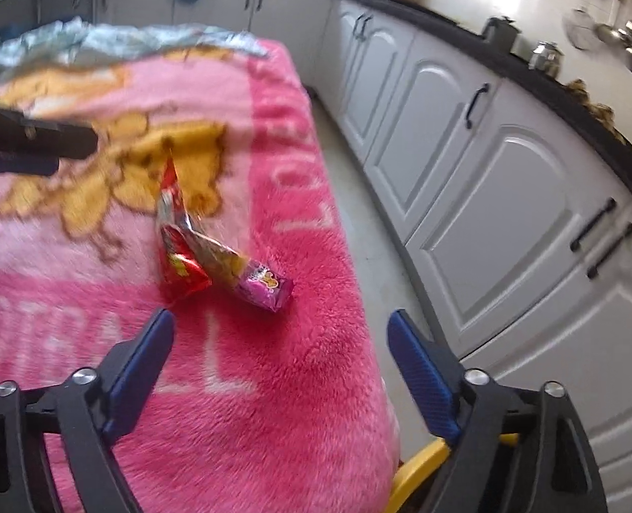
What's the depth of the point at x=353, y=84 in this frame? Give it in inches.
47.5 in or so.
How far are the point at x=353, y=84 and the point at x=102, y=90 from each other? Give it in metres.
Roughly 1.155 m in a straight line.
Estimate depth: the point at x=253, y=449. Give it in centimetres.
The camera is 13.0 cm from the point at x=253, y=449.
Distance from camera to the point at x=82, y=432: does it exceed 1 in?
yes
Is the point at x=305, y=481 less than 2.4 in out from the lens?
no
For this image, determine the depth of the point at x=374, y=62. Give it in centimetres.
About 102.8 cm from the camera.
